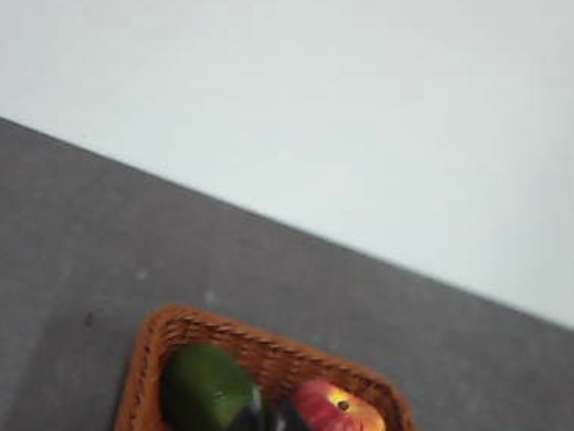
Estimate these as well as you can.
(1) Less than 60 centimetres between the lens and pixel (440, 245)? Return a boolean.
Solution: false
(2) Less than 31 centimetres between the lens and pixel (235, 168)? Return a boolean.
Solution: false
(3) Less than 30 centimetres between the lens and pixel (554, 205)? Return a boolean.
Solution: false
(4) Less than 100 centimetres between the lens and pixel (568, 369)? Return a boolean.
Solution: true
